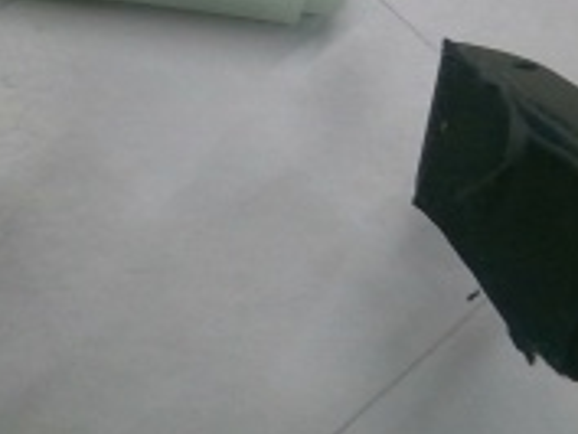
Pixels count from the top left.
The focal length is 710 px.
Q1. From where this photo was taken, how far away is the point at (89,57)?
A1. Roughly 12.1 centimeters.

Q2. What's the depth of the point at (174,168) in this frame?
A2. Roughly 11.8 centimeters.

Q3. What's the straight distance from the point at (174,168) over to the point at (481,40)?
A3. Roughly 6.1 centimeters.

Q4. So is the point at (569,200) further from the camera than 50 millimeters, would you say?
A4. Yes.

